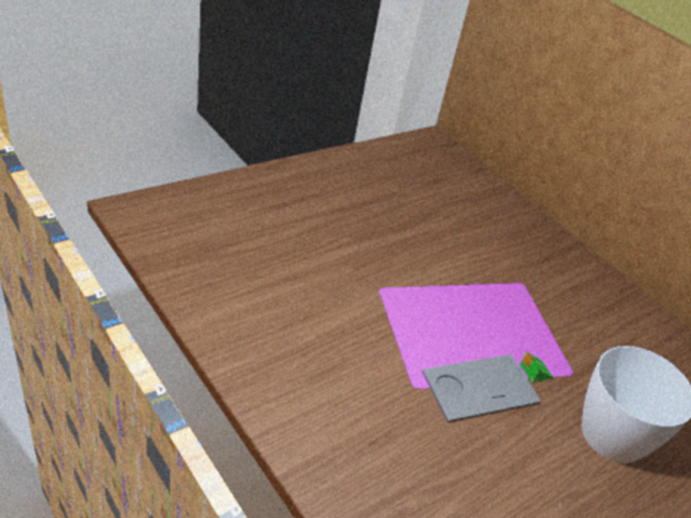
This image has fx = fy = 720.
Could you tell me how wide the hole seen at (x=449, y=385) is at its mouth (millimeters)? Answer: 46
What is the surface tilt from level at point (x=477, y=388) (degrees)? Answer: 0
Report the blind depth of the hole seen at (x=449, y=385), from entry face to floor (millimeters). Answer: 7
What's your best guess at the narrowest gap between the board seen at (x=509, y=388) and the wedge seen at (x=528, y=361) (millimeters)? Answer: 9
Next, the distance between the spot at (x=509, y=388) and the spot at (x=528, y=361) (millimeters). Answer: 63
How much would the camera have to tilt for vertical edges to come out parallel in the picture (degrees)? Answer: 40
